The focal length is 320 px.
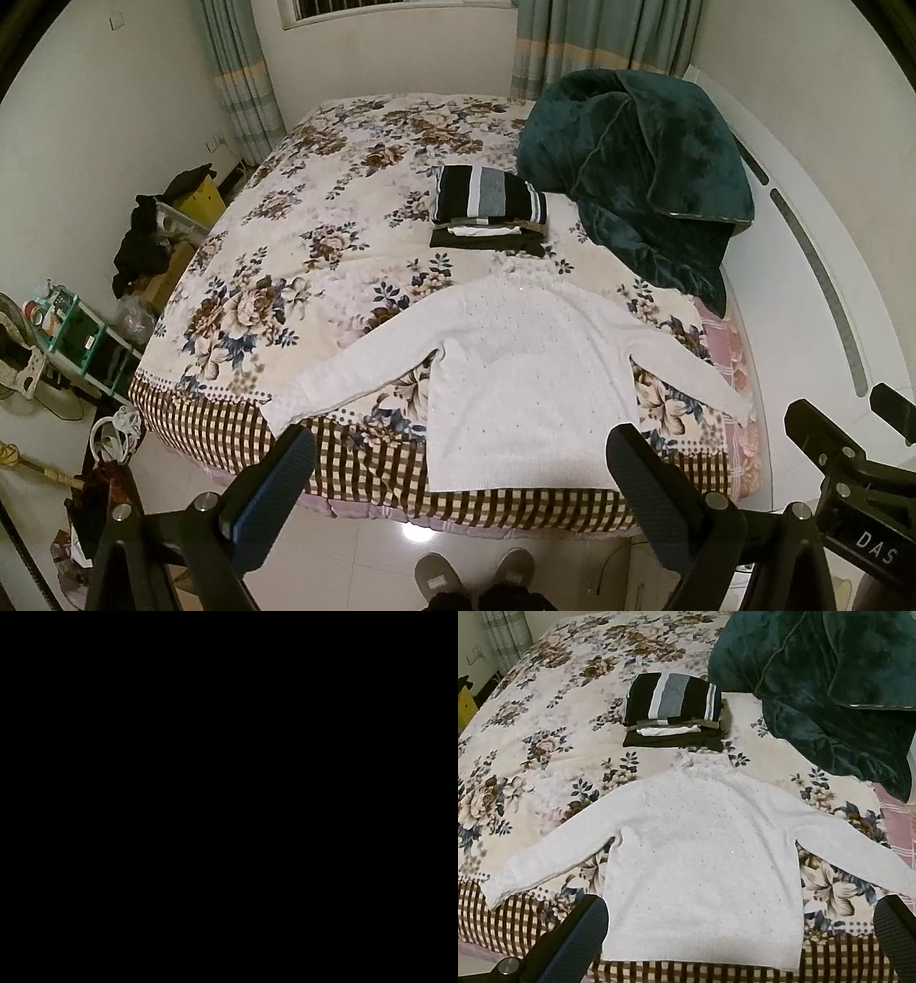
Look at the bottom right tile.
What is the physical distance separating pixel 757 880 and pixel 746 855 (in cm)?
6.1

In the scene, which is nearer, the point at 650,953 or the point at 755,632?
the point at 650,953

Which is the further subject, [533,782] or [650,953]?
[533,782]

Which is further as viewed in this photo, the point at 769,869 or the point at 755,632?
the point at 755,632

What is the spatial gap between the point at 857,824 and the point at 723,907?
1.314 ft

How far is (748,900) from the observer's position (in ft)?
2.042

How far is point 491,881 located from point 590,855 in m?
0.287

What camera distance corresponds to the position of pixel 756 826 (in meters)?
0.718

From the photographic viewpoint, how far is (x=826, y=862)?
66.0 centimetres

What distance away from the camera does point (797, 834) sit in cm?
70.2

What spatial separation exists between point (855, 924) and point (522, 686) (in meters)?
1.445

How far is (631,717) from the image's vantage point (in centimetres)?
84.3

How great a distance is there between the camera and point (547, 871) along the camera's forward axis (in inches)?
27.03

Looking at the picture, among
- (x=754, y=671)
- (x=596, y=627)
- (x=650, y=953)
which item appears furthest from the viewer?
(x=596, y=627)

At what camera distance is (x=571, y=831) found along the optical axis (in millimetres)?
748

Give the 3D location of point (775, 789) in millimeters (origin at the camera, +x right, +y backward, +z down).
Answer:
(224, -781, -19)

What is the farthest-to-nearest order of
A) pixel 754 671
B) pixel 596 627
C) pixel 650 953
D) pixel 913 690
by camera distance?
pixel 596 627 → pixel 754 671 → pixel 913 690 → pixel 650 953

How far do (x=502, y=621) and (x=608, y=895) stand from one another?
2039 mm

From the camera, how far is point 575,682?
1.129 metres

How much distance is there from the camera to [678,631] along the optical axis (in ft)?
4.220

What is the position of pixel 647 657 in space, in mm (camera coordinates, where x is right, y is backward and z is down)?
(-173, -1181, -557)

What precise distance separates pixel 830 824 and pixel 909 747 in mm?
469

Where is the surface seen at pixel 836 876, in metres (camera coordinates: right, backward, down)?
(0.333, -0.639, 0.180)
